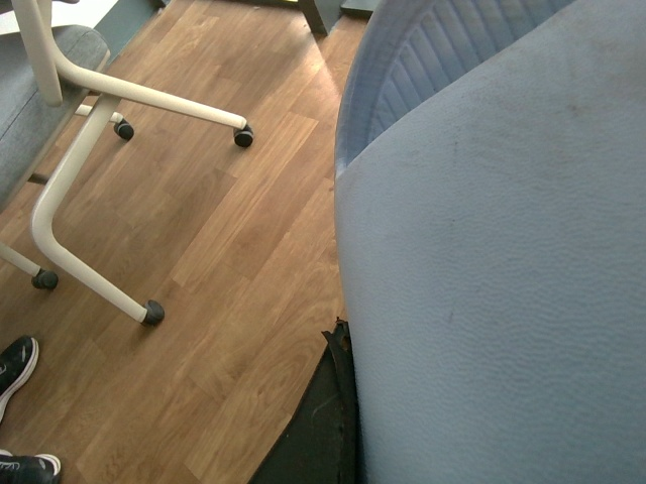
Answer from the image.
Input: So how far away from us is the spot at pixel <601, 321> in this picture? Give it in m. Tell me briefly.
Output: 0.065 metres.
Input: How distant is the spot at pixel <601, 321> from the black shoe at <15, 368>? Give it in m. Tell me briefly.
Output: Somewhere around 1.112 metres.
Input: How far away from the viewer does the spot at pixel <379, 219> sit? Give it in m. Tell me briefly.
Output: It's roughly 0.074 metres from the lens.
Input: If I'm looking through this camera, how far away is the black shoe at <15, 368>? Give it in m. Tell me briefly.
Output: Roughly 0.875 metres.
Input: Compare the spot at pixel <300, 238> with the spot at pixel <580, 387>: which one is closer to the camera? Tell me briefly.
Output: The spot at pixel <580, 387> is nearer the lens.
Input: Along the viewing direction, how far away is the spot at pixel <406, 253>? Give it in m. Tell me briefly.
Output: It's roughly 0.068 metres from the lens.
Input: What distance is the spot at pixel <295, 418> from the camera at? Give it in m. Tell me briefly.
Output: 0.066 metres or so.
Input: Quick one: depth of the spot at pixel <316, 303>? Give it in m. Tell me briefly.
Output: Close to 0.706 metres.
